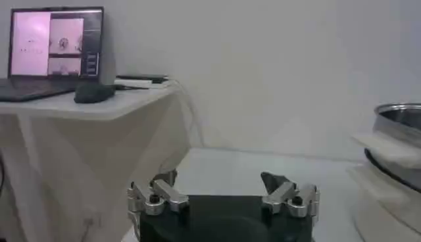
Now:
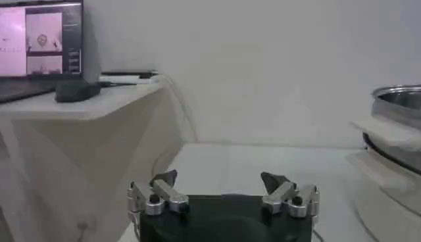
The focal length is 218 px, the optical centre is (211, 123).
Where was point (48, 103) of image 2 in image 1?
[67, 103]
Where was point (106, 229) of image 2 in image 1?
[111, 226]
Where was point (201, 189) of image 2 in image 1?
[205, 192]
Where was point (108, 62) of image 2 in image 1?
[123, 66]
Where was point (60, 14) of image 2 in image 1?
[82, 19]
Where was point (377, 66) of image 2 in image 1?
[386, 81]
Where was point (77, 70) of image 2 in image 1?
[94, 73]
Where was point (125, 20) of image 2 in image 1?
[142, 27]
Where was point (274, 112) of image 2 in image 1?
[281, 121]
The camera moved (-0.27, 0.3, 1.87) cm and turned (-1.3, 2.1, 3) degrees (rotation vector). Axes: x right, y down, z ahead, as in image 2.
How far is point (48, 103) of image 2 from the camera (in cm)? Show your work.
In image 1: (67, 103)
Lens distortion: small
Corrected for the turn = (67, 103) rotated by (1.3, -2.1, -3) degrees = (54, 105)
Disparity in x = 54 - 48 = 6 px, too small to triangulate
Depth by eye ≈ 43.4 cm
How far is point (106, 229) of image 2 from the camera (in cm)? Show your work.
In image 1: (111, 226)
Lens distortion: small
Corrected for the turn = (111, 226) rotated by (1.3, -2.1, -3) degrees = (108, 227)
Disparity in x = 108 - 106 = 2 px, too small to triangulate
Depth by eye ≈ 90.0 cm
